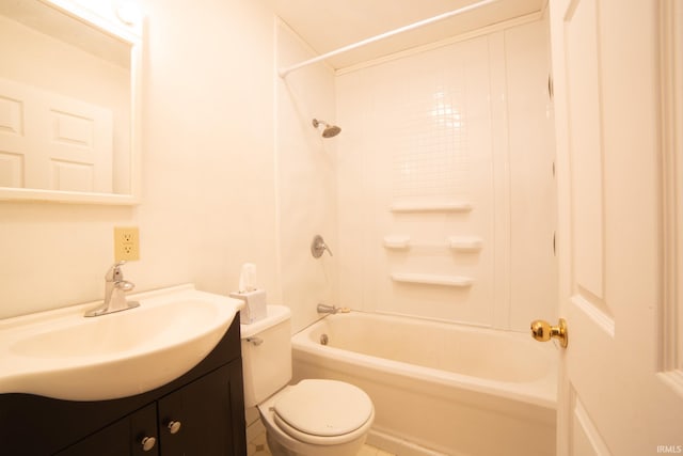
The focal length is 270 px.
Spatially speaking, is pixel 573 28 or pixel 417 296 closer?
pixel 573 28

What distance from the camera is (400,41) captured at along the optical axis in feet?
6.30

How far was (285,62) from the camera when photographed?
5.80 ft

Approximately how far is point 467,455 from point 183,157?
185 centimetres

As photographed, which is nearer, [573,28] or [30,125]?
[573,28]

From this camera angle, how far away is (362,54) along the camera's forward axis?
2078 millimetres

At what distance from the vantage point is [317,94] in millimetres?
2082

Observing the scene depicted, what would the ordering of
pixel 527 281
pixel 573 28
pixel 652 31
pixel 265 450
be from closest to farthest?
pixel 652 31 < pixel 573 28 < pixel 265 450 < pixel 527 281

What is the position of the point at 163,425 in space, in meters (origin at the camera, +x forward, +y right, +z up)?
(0.68, -0.45, -0.50)

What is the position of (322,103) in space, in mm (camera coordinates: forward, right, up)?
(2145, -149, 996)

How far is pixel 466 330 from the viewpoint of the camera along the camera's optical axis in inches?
71.3

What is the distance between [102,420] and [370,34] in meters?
2.32

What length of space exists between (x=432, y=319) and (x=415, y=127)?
1.43 metres

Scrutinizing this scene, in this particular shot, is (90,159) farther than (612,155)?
Yes

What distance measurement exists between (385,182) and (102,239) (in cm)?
173

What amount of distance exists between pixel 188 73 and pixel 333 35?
3.80 ft

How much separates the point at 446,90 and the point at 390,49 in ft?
1.76

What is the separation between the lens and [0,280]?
72 cm

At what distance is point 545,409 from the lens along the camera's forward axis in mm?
1055

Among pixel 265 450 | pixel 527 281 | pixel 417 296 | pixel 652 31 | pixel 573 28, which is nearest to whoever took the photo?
pixel 652 31

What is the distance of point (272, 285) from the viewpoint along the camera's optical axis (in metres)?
1.63

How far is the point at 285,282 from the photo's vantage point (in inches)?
67.7

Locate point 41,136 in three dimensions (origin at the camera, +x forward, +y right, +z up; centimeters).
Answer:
(80, -89, 27)
